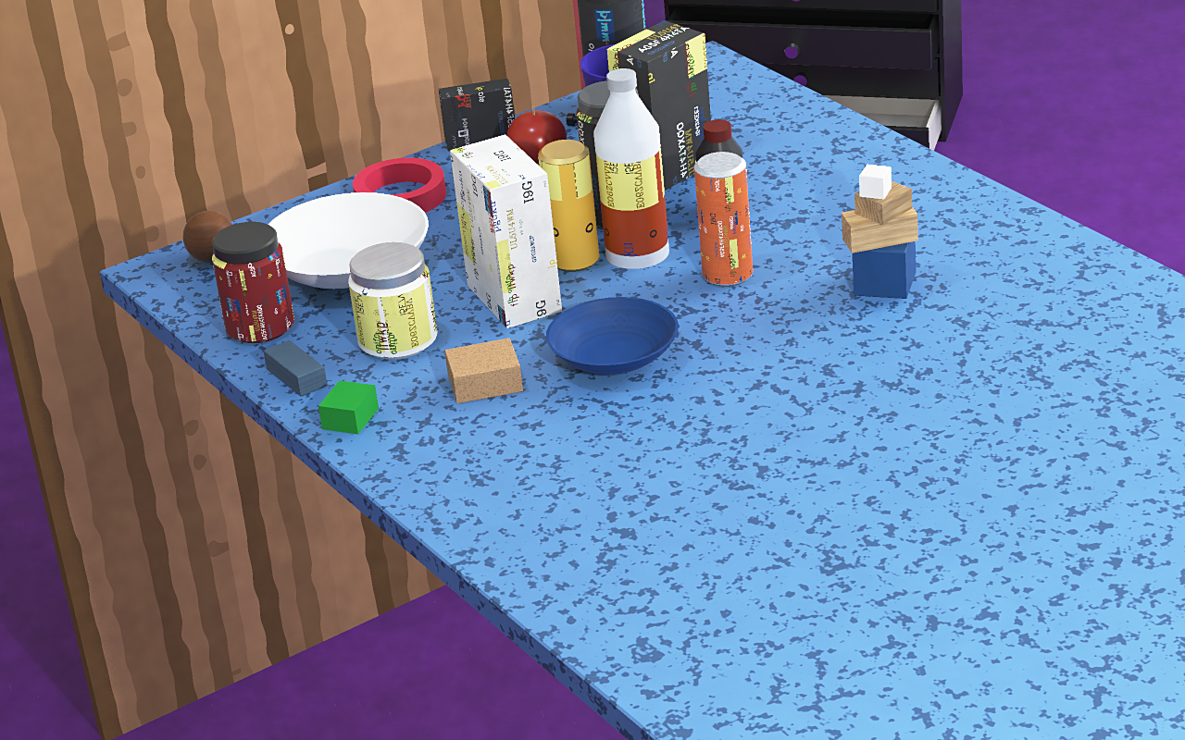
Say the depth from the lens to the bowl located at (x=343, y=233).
291 cm.
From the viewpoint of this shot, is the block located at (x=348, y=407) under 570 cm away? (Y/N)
Y.
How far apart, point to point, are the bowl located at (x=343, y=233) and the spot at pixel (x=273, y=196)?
52 cm.
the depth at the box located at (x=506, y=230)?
267 cm.
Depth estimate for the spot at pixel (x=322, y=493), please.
365 cm.
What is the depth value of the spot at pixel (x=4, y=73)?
313 cm.
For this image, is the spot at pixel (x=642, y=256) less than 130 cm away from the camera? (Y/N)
N.
